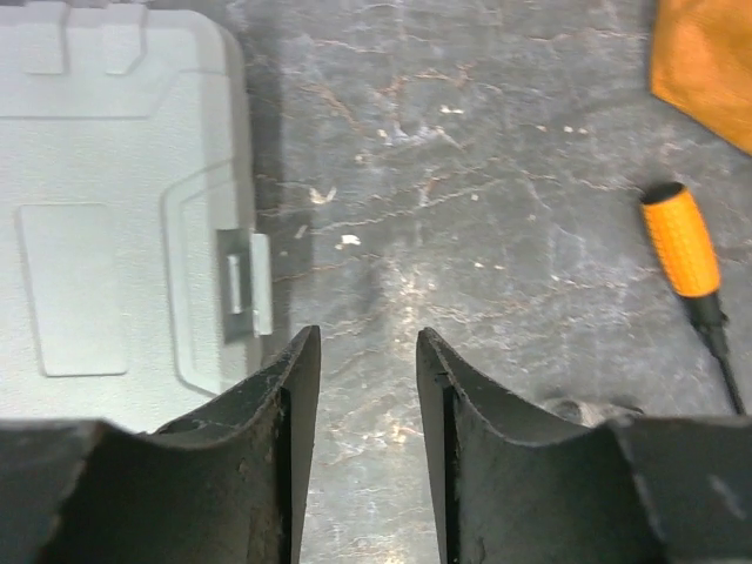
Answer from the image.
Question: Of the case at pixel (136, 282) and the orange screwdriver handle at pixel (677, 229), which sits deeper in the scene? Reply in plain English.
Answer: Measured from the camera, the farther of the case at pixel (136, 282) and the orange screwdriver handle at pixel (677, 229) is the orange screwdriver handle.

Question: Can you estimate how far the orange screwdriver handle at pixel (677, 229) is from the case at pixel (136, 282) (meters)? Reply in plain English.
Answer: The actual distance between the case at pixel (136, 282) and the orange screwdriver handle at pixel (677, 229) is close to 0.234 m.

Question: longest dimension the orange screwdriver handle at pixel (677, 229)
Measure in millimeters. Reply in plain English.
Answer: In real life, the orange screwdriver handle at pixel (677, 229) is about 58 mm long.

